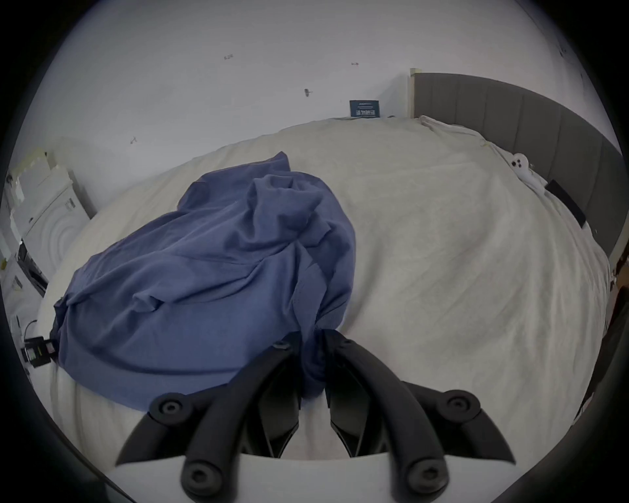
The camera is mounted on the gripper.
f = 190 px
Query: Could you work out the distance between the surface at (466, 228) and the shirt seen at (210, 271)?
[A] 27.5 centimeters [B] 55.2 centimeters
Result: A
Query: How much is the distance from the surface at (345, 205) to the surface at (207, 225)?
[A] 28.5 centimeters [B] 9.3 centimeters [C] 5.3 centimeters [D] 16.3 centimeters
Result: D
Query: What's the 3D distance the surface at (307, 286) to the surface at (214, 189)?
[A] 8.3 centimeters [B] 13.8 centimeters [C] 22.8 centimeters [D] 5.0 centimeters
Result: C
